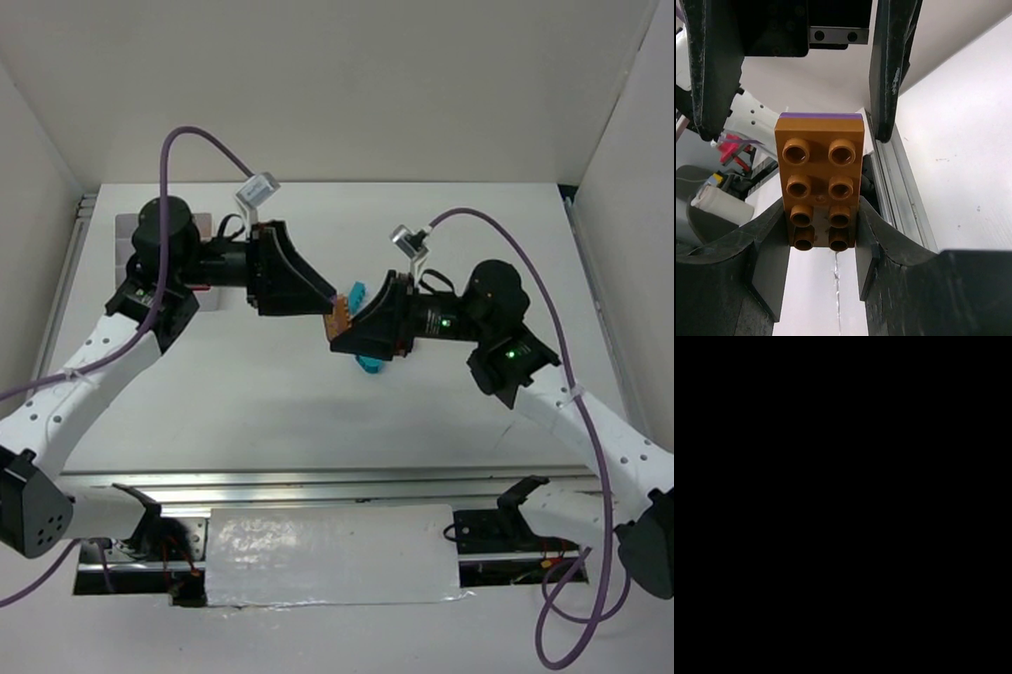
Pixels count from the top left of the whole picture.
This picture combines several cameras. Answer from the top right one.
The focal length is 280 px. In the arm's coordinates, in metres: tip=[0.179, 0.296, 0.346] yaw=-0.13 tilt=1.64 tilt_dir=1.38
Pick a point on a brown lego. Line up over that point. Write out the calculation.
Brown lego: pixel (819, 183)
Spot straight below the gripper: (823, 201)
Offset right in the image ≈ 0.026 m
Offset up in the image ≈ -0.023 m (measured in the arm's xy plane; from this camera angle, the point appears above the landing spot)
Image right, in the arm's axes = (cos(yaw), sin(yaw)) = (cos(-0.13), sin(-0.13)) = (0.992, -0.130)
Image up, in the arm's axes = (-sin(yaw), cos(yaw)) = (0.130, 0.992)
Move = offset right × image right + offset up × image up = 0.026 × (0.992, -0.130) + (-0.023) × (0.130, 0.992) = (0.023, -0.026) m
Target = tip + move = (0.179, 0.296) + (0.023, -0.026) = (0.202, 0.270) m
Distance to move = √(0.023² + (-0.026)²) = 0.035 m
Lined up before moving (within 0.02 m)? 0.035 ≥ 0.02, so no
